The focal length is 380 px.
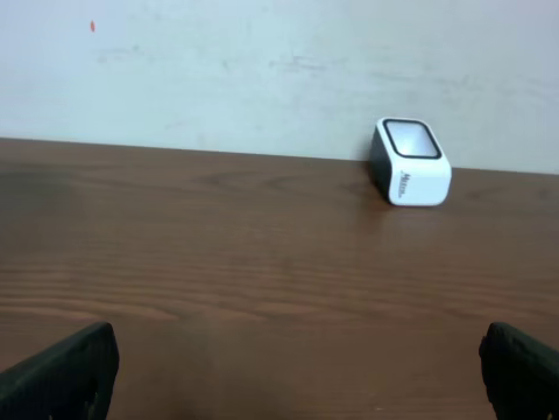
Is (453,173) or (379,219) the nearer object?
(379,219)

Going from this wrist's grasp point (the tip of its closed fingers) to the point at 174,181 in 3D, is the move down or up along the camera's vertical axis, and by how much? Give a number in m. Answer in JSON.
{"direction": "up", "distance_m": 0.072}

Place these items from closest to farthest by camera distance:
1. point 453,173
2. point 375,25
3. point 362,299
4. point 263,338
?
point 263,338 → point 362,299 → point 375,25 → point 453,173

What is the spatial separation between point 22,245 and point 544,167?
2.622ft

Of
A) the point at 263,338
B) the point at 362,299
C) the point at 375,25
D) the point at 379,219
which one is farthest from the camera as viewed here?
the point at 375,25

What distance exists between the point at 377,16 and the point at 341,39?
0.185 ft

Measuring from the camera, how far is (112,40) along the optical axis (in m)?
0.50

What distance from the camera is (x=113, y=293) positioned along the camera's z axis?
1.090ft

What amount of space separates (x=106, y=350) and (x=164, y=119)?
51.7cm

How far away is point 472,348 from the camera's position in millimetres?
315

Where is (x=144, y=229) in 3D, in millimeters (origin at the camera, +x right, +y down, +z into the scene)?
(-145, 21, 415)

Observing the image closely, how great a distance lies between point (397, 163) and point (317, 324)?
9.90 inches

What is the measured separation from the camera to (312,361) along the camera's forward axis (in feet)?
0.96

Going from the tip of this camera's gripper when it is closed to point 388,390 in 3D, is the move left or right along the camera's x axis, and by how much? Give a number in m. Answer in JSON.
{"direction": "right", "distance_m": 0.077}

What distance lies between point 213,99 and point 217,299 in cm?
32.6

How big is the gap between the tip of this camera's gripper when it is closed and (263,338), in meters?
0.22

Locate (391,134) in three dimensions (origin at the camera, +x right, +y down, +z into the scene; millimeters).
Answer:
(156, -104, 516)

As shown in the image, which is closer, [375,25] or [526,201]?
[375,25]

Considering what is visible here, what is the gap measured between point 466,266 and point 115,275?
36.4 cm

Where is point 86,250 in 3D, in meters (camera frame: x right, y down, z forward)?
(-0.188, 0.039, 0.376)

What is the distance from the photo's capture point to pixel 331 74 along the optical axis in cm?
55.0

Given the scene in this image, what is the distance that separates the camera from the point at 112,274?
352 millimetres

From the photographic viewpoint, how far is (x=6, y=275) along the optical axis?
0.34m

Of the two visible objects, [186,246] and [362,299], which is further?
[186,246]

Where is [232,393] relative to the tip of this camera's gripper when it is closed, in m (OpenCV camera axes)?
(-0.036, 0.094, 0.169)

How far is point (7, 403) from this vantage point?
2.59 inches

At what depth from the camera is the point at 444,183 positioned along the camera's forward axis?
48.9cm
